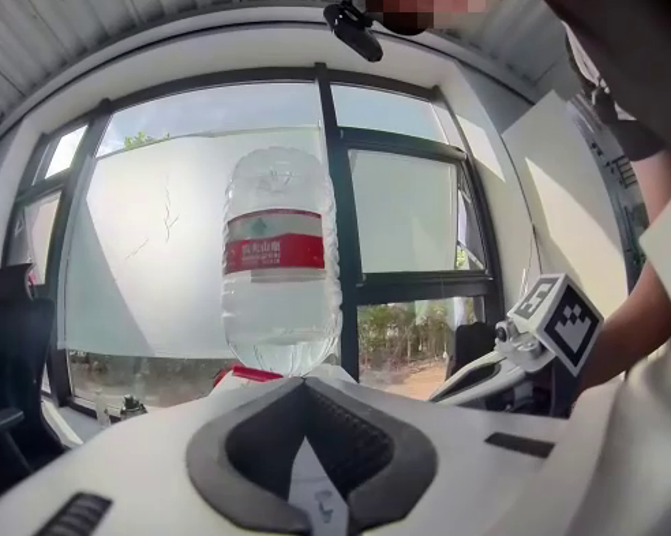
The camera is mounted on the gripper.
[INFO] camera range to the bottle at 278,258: 12.1 inches
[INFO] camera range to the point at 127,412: 18.2 inches
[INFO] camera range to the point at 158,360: 27.3 inches
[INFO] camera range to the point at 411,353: 41.7 inches
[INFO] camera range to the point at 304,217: 13.1 inches
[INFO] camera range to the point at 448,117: 49.7 inches
